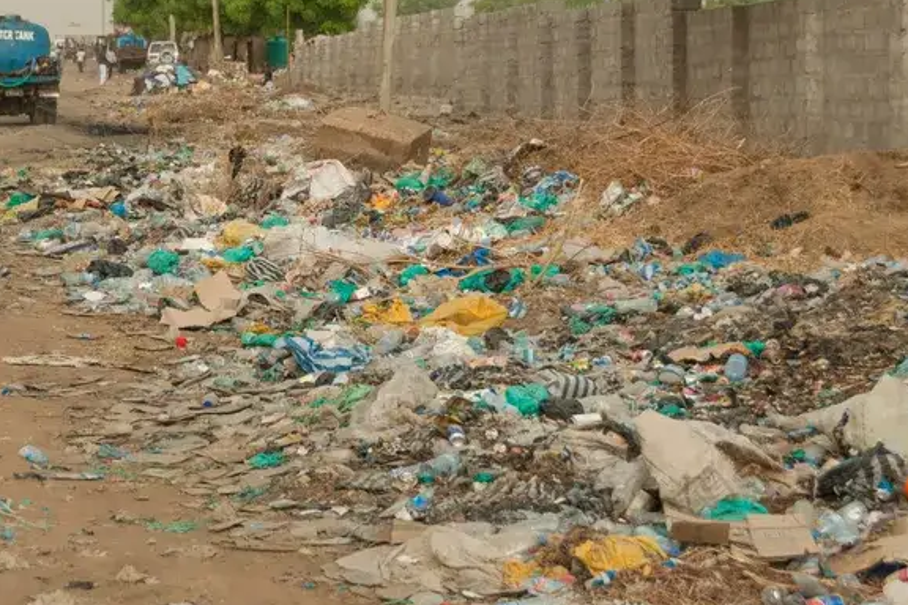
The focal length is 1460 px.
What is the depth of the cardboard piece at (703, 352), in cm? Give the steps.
Edges: (668, 356), (748, 349)
True size ≈ 38.6 cm
Apparent size = √((748 - 668)² + (356 - 349)²) = 80 px
Depth = focal length · true size / apparent size = 1460 · 38.6 / 80 = 704.5 cm
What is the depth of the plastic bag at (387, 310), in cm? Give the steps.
Edges: (361, 314), (412, 314)
True size ≈ 30.8 cm
Apparent size = 412 - 361 = 51 px
Depth = focal length · true size / apparent size = 1460 · 30.8 / 51 = 881.7 cm
